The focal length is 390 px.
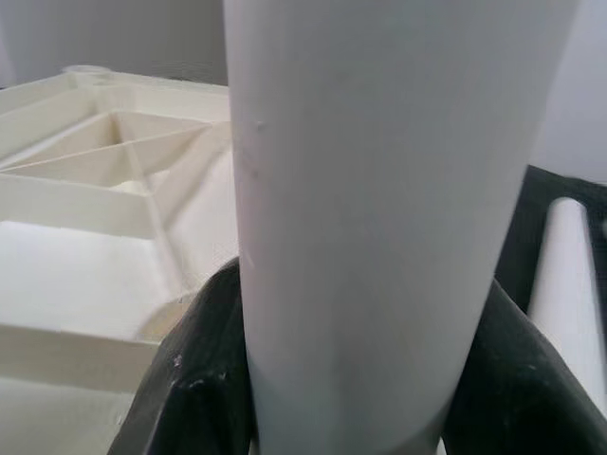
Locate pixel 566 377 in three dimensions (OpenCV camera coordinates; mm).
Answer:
(38, 23, 56)

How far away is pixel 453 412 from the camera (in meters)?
0.062

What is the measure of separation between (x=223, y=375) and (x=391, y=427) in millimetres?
27

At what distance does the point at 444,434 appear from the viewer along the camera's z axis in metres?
0.065

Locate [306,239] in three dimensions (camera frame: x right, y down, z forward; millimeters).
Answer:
(0, 2, 51)

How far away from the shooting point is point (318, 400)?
57 millimetres

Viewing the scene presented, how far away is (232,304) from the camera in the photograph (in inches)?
2.52

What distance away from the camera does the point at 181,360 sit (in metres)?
0.056

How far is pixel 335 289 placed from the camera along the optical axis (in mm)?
51

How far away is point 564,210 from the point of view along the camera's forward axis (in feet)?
1.353

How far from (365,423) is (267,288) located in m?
0.025

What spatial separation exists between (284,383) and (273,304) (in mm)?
13

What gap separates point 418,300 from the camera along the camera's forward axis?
0.170 ft

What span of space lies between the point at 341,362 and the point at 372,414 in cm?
1.0

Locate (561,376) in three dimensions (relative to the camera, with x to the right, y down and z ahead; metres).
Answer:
(0.038, 0.022, 0.055)

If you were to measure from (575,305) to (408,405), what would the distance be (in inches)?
11.25

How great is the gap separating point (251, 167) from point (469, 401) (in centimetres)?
4.9

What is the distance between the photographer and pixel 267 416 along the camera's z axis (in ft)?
0.203
